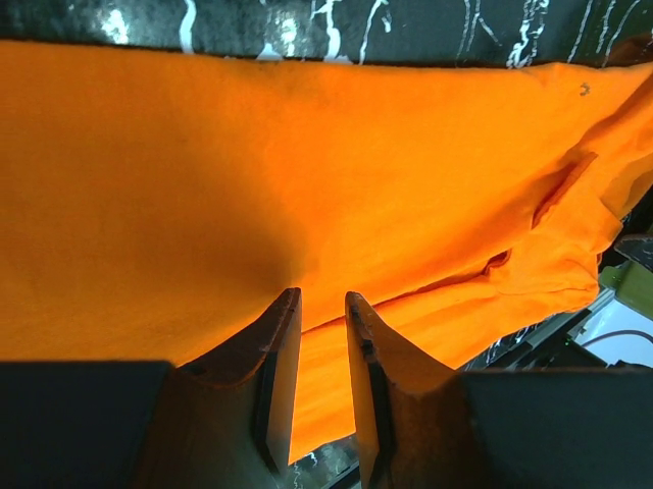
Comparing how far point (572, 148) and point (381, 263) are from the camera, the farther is point (572, 148).
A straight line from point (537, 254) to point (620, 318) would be 650 mm long.
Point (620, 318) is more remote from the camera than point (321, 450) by 496 mm.
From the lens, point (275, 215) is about 128 mm away.
